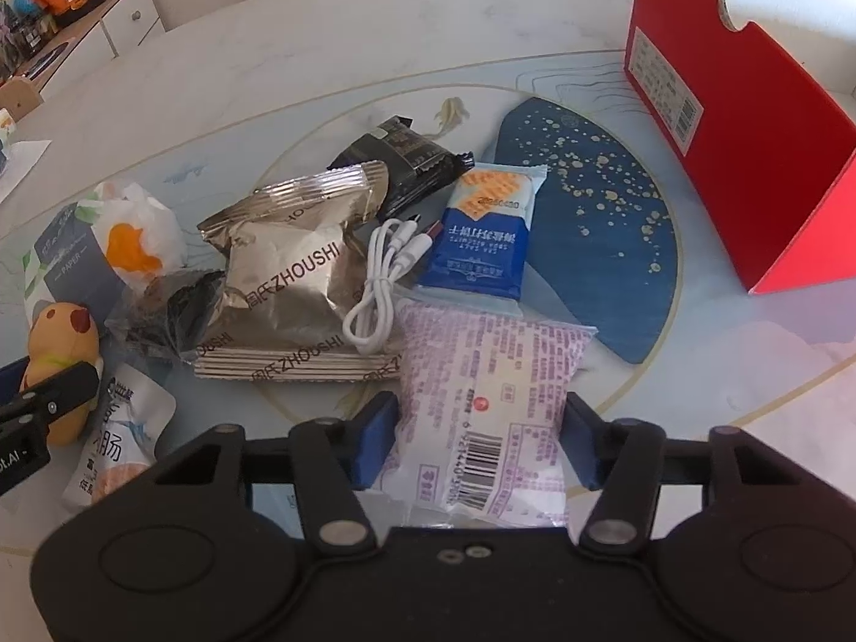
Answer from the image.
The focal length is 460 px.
Does a 8 centimetres opening suffice to grasp the blue cracker packet located at (487, 238) across its width? (Y/N)

Y

which of the gold snack bag and the pink-and-white snack packet located at (490, 385) does the camera see from farther away

the gold snack bag

Estimate depth: the blue cracker packet located at (487, 238). Spell it out.

twenty-one centimetres

Is the black packet located at (407, 159) or is the open red box the farther one from the camera?

the black packet

